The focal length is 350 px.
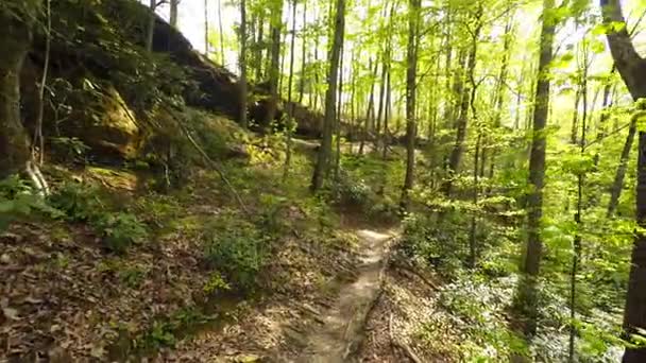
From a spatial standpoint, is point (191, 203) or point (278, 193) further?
point (278, 193)

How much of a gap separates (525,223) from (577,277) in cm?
413

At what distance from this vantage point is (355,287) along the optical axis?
652 cm

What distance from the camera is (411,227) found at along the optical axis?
398 inches

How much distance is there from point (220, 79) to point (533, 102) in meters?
11.9

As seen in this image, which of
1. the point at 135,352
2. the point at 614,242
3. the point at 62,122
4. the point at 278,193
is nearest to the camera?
the point at 135,352

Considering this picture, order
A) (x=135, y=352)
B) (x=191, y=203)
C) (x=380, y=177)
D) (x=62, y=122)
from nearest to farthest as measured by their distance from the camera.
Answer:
1. (x=135, y=352)
2. (x=62, y=122)
3. (x=191, y=203)
4. (x=380, y=177)

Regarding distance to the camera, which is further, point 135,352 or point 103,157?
point 103,157

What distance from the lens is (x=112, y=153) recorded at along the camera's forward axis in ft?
21.7

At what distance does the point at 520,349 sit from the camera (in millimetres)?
4949

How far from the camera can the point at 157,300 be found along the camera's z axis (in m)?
4.09

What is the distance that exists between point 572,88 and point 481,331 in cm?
411

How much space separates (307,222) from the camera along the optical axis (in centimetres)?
879

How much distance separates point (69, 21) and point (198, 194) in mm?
3760

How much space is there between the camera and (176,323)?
12.9 feet

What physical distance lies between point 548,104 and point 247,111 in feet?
34.6

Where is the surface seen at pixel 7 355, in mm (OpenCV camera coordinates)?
(-2459, 1356, 2744)

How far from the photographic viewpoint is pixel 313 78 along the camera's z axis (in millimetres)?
18344

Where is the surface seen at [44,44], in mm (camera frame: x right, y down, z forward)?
(-4671, -2304, 5887)

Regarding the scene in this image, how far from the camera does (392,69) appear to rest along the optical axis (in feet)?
47.7

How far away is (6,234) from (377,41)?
13.7m

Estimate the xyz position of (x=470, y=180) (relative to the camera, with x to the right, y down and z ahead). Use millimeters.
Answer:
(3467, -13, 8281)

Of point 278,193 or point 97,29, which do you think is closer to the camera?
point 97,29
